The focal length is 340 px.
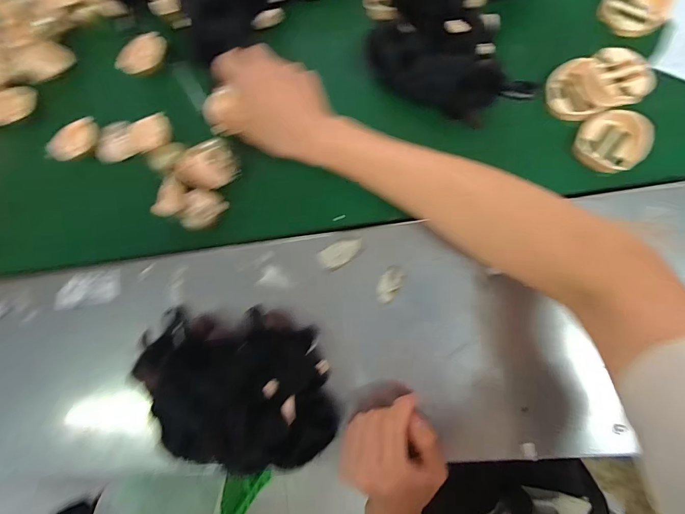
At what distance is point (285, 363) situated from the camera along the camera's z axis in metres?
0.332

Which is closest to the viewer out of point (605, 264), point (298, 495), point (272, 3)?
point (605, 264)

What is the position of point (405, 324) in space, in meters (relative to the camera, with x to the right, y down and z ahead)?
(0.077, 0.082, 0.411)

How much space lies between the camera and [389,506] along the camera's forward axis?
336 mm

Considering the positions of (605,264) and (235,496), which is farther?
(235,496)

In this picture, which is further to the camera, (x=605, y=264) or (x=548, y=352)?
(x=548, y=352)

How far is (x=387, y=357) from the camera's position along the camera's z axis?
406mm

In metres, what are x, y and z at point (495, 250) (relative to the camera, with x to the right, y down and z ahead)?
(0.116, -0.005, 0.255)

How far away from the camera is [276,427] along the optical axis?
0.310 m

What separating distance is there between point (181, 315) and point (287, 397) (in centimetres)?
15.7

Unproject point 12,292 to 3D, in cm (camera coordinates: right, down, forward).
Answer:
(-41.9, 4.5, 42.9)

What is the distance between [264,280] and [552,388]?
32.2cm

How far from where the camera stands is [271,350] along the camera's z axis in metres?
0.330

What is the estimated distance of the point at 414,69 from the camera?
34.1cm

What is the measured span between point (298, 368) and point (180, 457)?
0.155m

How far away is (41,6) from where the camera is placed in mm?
425

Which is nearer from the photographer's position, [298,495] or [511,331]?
[511,331]

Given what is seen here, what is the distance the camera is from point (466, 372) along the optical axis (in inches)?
15.37

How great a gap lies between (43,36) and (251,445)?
0.546 meters

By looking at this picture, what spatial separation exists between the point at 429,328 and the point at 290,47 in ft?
1.246

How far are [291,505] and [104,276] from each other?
1.006 meters

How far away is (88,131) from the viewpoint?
427 mm

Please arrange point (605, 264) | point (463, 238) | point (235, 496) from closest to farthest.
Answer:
point (605, 264) < point (463, 238) < point (235, 496)
